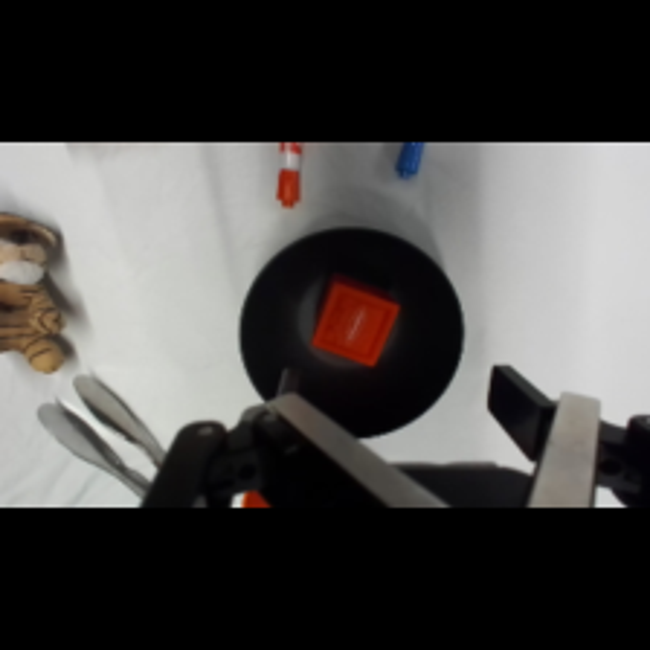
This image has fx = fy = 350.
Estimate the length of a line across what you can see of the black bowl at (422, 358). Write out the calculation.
Real span ≈ 17.6 cm
Edges: (252, 286), (454, 368)
Apparent span = √((454 - 252)² + (368 - 286)²) = 218 px
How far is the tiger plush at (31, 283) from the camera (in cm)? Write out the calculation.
Real span ≈ 12.8 cm
Edges: (31, 221), (31, 364)
Apparent span = 364 - 221 = 143 px
Depth = focal length × real span / apparent span = 350 × 12.8 / 143 = 31.3 cm
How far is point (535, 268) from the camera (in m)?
0.32
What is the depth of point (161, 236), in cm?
31.6
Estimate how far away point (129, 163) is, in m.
0.30
